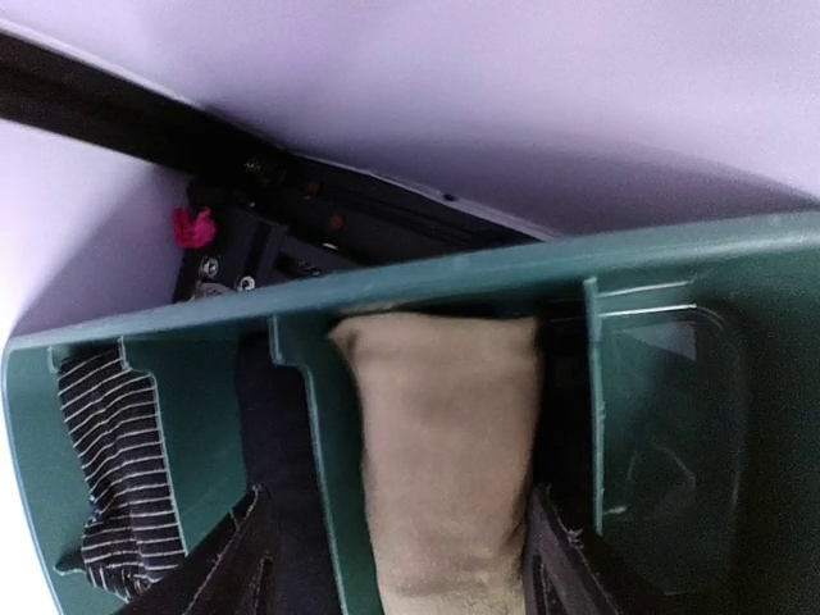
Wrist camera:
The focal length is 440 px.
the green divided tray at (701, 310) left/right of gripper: Right.
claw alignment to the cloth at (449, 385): Right: 10 mm, up: 34 mm.
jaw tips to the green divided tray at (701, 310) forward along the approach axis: 42 mm.
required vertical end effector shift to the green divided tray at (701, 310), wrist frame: Up: 37 mm.
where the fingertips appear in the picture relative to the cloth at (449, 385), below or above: Below.
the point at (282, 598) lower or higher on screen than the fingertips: Lower.
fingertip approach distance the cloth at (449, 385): 12 mm.
